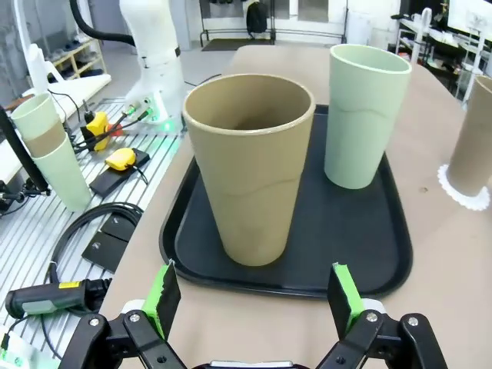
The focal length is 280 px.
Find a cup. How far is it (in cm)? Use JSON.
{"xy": [250, 121], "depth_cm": 21.9}
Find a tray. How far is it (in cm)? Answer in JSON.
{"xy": [354, 228], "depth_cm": 28.3}
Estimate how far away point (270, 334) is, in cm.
21.4
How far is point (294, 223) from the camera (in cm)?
29.4
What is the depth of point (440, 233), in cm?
27.0
